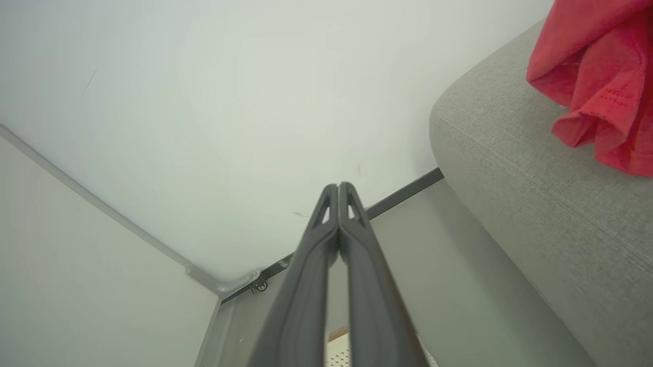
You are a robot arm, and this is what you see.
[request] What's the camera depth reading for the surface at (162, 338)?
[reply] 32.4 inches
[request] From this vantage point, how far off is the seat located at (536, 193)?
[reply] 10.3 inches
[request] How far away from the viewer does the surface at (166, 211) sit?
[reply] 35.8 inches
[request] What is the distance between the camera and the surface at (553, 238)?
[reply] 9.9 inches
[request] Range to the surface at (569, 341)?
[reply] 16.0 inches
